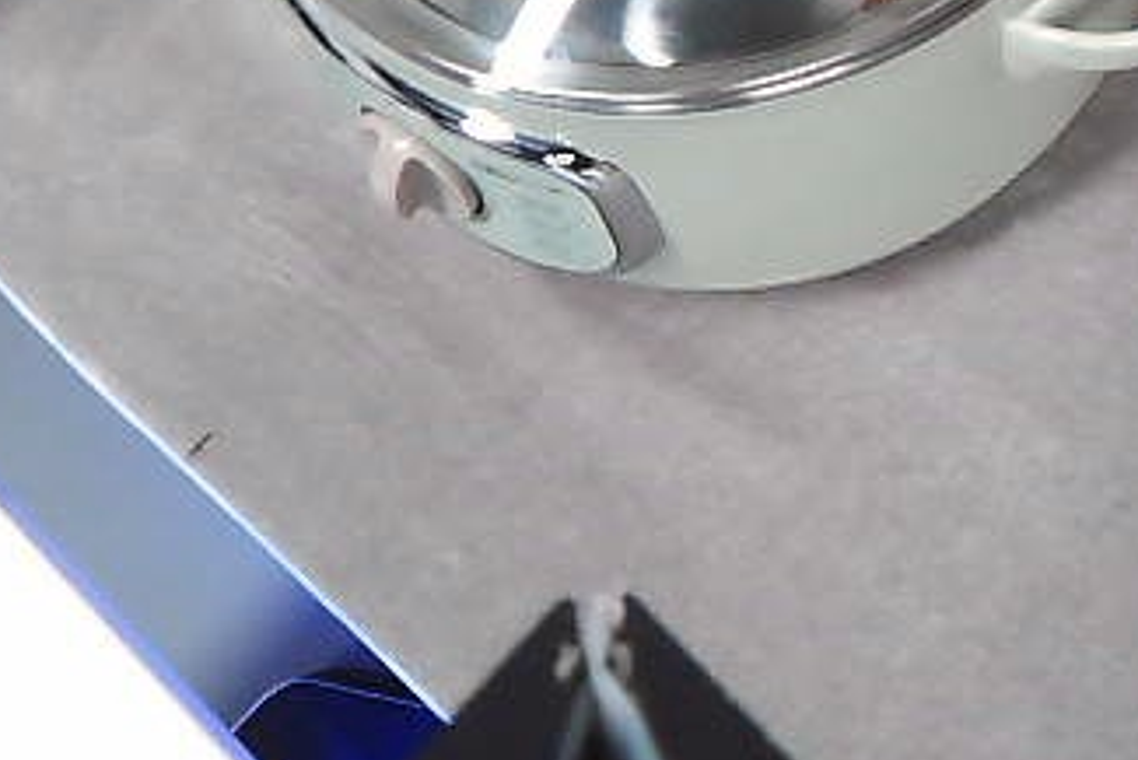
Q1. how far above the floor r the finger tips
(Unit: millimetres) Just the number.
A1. 318

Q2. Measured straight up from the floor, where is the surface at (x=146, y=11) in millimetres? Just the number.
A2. 0

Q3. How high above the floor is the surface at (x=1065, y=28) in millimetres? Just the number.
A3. 116

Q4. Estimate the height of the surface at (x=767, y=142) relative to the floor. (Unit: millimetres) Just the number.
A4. 115

